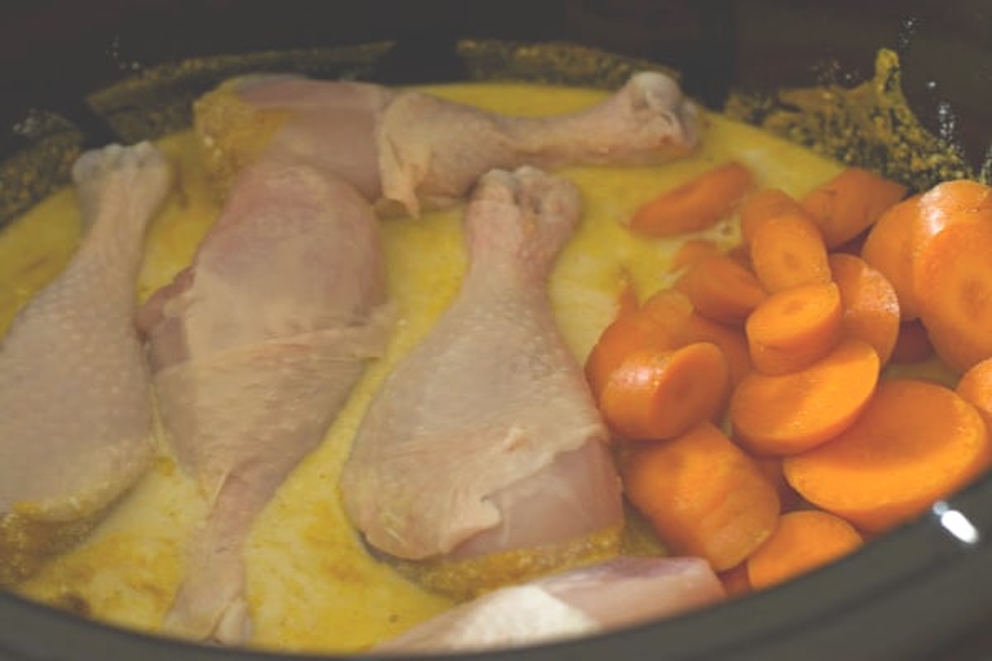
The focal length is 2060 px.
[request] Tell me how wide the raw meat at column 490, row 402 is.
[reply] Approx. 5.6 cm.
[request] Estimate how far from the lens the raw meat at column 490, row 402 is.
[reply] Approx. 51.6 cm.
